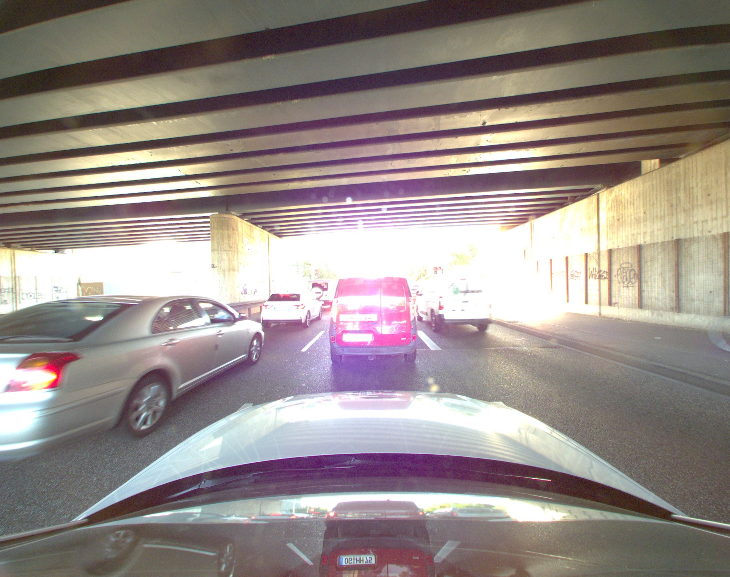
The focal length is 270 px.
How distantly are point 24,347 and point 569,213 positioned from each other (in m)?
15.3

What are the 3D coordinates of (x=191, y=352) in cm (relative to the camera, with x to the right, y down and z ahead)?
(-233, 85, 358)

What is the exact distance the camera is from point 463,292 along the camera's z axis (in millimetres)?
8273

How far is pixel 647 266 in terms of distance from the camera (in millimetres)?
8395

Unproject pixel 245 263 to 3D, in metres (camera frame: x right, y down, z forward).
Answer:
(-6.23, -1.18, 13.62)

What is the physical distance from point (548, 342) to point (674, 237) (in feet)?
15.8

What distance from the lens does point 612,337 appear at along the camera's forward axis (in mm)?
6621

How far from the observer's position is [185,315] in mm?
3806

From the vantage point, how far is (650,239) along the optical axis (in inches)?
327

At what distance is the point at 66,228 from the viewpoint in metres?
15.8

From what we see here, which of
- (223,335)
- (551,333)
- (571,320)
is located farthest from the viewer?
(571,320)

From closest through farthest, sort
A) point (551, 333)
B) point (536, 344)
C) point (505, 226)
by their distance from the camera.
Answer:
point (536, 344) → point (551, 333) → point (505, 226)

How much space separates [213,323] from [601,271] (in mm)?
12629

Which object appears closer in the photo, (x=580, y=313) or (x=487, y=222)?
(x=580, y=313)

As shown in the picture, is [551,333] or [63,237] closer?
[551,333]

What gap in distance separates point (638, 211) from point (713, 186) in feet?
6.40

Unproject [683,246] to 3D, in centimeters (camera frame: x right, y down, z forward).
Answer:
(852, -108, 743)

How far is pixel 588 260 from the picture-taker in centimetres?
1073

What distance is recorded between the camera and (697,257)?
23.4 ft

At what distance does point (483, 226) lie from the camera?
18.2 m

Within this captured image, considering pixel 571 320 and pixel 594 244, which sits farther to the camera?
pixel 594 244

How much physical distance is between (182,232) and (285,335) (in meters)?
14.5

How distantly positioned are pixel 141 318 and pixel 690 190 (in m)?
12.1
